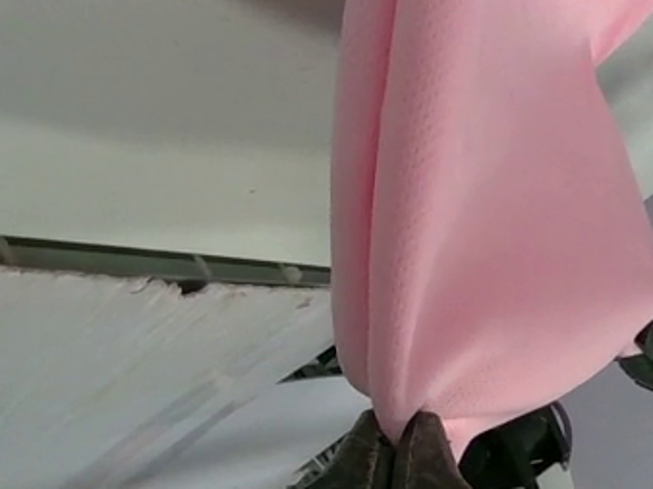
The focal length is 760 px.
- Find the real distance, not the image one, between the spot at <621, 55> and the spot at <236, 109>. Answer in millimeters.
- Around 229 mm
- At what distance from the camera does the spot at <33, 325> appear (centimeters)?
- Around 27.6 cm
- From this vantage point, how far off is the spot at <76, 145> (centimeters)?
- Around 21.4 cm
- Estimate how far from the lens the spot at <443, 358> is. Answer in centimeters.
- Around 15.2 cm
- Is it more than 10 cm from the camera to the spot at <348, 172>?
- Yes
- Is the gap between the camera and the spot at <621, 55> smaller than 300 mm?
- No
